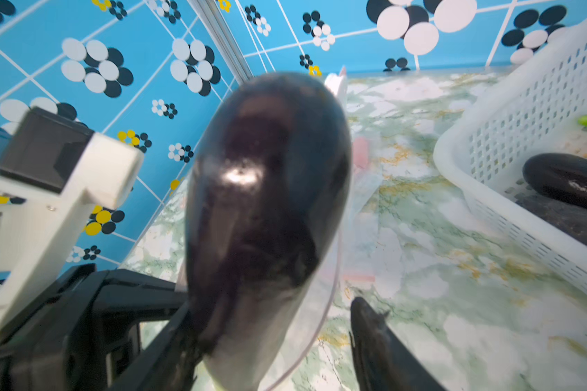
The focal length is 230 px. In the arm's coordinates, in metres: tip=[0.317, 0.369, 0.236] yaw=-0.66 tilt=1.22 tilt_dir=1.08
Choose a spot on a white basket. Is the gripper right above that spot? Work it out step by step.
White basket: pixel (519, 121)
Going straight down, the gripper lands at: (354, 365)
Offset right in the image ≈ 0.229 m
Offset up in the image ≈ 0.189 m
Image right, in the arm's axes = (cos(yaw), sin(yaw)) = (cos(-0.66), sin(-0.66)) = (0.790, -0.613)
Image up, in the arm's axes = (-sin(yaw), cos(yaw)) = (0.613, 0.790)
Move = offset right · image right + offset up · image up = 0.229 · (0.790, -0.613) + 0.189 · (0.613, 0.790) = (0.297, 0.009) m
New position = tip + move = (0.317, 0.369) + (0.297, 0.009) = (0.614, 0.378) m
Distance to move = √(0.297² + 0.009²) = 0.297 m
Lined up (within 0.02 m)? 0.297 ≥ 0.02, so no
